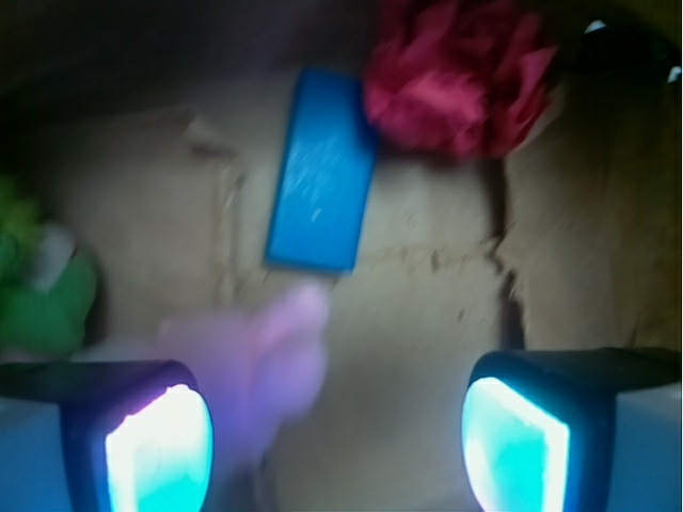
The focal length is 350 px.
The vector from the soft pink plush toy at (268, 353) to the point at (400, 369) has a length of 5.2 centimeters.
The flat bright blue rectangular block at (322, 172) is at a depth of 12.3 centimeters.
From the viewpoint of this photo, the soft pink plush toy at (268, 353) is 13.1 centimeters away.
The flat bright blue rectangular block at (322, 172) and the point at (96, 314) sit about 9.5 centimeters from each other.
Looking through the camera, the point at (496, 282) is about 14.2 centimeters away.
